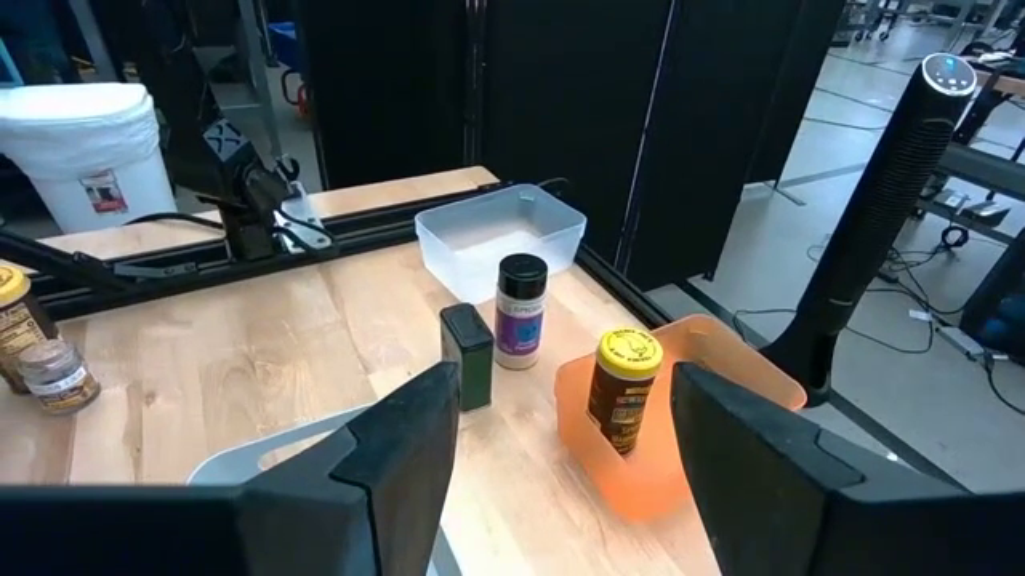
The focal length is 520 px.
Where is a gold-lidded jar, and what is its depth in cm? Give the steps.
Pixel: (61, 383)
Edges: (35, 344), (78, 408)
Size in pixels = sqrt((78 - 35)^2 + (408 - 344)^2) = 77 px
True size ≈ 6.2 cm
Depth = focal length * true size / size in pixels = 520 * 6.2 / 77 = 41.9 cm
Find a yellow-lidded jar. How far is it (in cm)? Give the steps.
Pixel: (628, 365)
Edges: (593, 379), (646, 396)
Size in pixels = sqrt((646 - 593)^2 + (396 - 379)^2) = 56 px
True size ≈ 4.2 cm
Depth = focal length * true size / size in pixels = 520 * 4.2 / 56 = 39.0 cm
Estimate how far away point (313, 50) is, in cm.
138.5
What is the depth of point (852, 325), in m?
1.99
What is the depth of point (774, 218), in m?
2.67
